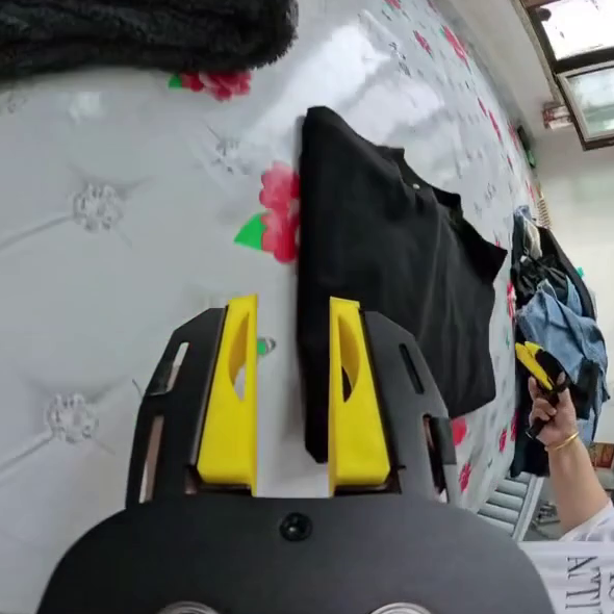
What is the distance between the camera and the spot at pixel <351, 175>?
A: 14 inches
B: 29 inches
A: 14 inches
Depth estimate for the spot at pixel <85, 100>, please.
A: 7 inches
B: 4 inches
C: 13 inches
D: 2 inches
A: 7 inches
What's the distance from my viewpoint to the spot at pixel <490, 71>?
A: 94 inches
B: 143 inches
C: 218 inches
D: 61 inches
D: 61 inches
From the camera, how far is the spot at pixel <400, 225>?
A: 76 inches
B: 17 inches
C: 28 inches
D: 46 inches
B: 17 inches
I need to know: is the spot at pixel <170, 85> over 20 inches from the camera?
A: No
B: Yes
A: No
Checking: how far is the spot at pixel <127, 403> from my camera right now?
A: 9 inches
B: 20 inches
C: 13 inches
A: 9 inches
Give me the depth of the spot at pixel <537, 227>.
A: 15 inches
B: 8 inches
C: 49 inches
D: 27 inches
C: 49 inches
